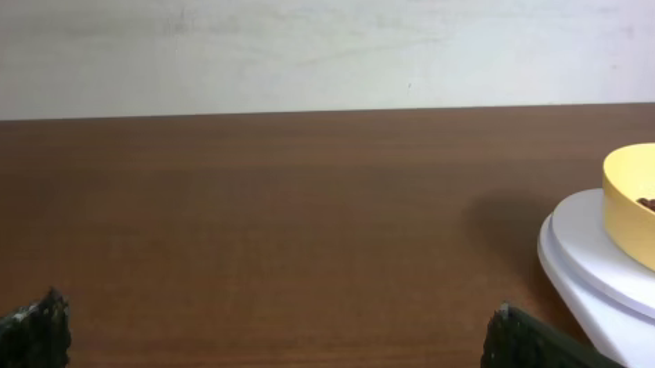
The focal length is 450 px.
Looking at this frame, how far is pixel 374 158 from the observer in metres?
0.51

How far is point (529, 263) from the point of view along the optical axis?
1.212 feet

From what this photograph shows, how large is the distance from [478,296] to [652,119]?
16.99 inches

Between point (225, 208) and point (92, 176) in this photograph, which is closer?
point (225, 208)

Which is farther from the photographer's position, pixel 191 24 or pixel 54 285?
pixel 191 24

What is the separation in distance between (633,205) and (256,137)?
0.39m

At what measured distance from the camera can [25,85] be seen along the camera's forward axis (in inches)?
22.90

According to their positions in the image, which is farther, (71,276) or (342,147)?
(342,147)

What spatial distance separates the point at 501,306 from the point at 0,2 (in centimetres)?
65.3

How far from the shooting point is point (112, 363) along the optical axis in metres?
0.28

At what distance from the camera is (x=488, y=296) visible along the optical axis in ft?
1.11

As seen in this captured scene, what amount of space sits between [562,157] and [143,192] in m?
0.46

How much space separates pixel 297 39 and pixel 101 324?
41.0 cm

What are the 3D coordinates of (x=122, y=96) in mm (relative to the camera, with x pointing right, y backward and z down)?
(-287, -599, -123)

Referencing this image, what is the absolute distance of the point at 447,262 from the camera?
369 millimetres

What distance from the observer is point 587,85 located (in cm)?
63.0

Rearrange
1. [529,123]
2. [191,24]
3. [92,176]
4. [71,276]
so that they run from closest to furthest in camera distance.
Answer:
[71,276]
[92,176]
[191,24]
[529,123]

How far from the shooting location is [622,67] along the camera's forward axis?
0.62 meters

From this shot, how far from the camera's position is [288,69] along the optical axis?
1.949ft

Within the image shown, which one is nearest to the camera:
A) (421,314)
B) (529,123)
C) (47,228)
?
(421,314)

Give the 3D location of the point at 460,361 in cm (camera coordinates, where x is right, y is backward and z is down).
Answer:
(8.1, -29.0, 11.0)

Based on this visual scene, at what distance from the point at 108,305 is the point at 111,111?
0.38 m

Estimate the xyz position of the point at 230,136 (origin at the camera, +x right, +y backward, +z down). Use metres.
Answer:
(-0.123, -0.558, -0.061)
